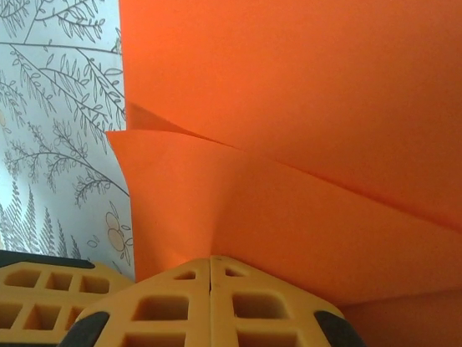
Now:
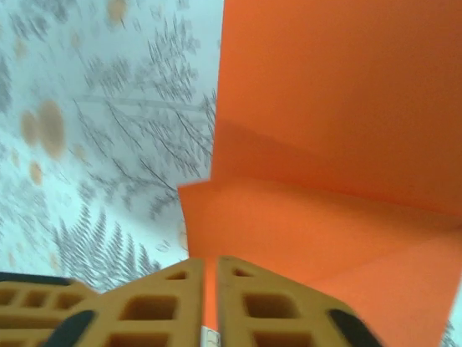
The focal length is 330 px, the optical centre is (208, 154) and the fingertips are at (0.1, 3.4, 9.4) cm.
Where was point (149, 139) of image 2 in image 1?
[61, 96]
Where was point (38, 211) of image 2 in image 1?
out of view
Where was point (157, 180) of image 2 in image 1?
[75, 154]
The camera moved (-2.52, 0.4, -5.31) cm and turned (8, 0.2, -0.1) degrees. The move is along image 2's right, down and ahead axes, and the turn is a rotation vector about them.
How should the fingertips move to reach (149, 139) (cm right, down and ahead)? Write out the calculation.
In image 1: (61, 96)
Lens distortion: small
With the camera's turn undone = (61, 96) rotated by (-8, -0.2, 0.1) degrees = (62, 142)
Disparity in x = 62 - 149 = -87 px
Pixels from centre = 62 - 208 = -146 px
Depth = (focal length × move right - pixels from centre × move ahead) / disparity = (330 × (-2.52) - (-146) × (-5.31)) / (-87) = (-831.6 - 775.26) / (-87) = -1606.86 / (-87) = 18.5 cm
Right of the camera = (x - centre x) × depth / focal length = (149 - 208) × 18.5 / 330 = -3.3 cm
Down from the camera = (y - centre y) × depth / focal length = (139 - 154) × 18.5 / 330 = -0.8 cm
From the fingertips = (right, down, depth) - fingertips = (-3.3, -0.8, 18.5) - (0.1, 3.4, 9.4) = (-3.4, -4.2, 9.1) cm
Between the fingers? no
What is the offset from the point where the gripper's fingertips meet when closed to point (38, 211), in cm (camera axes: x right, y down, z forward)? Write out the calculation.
In image 1: out of view, so can't triangulate
Estimated depth ≈ 29.9 cm
Right of the camera ≈ -15.6 cm
Down from the camera ≈ 5.3 cm
From the fingertips = (right, down, depth) - fingertips = (-15.6, 5.3, 29.9) - (0.1, 3.4, 9.4) = (-15.7, 1.9, 20.5) cm
Between the fingers? no
